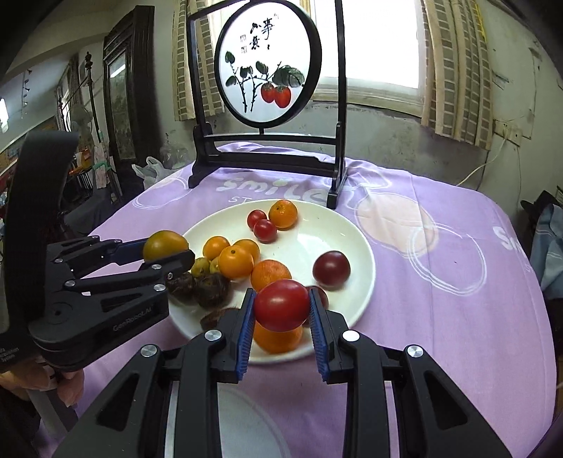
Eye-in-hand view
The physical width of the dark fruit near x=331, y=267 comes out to 0.040 m.
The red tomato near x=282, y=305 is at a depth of 0.105 m.
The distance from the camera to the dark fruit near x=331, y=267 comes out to 0.222 m.
